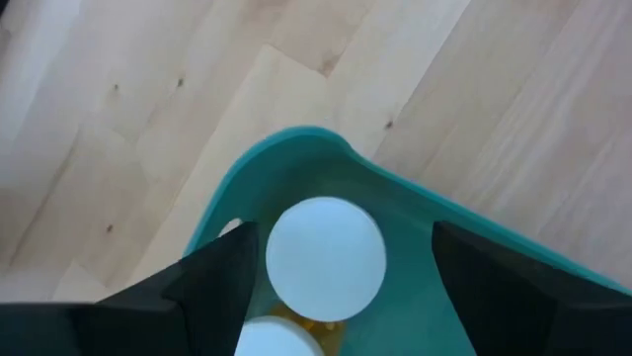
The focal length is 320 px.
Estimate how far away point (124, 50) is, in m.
0.216
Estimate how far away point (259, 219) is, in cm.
13.3
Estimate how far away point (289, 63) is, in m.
0.191
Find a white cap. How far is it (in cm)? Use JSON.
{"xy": [326, 251], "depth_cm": 11.3}
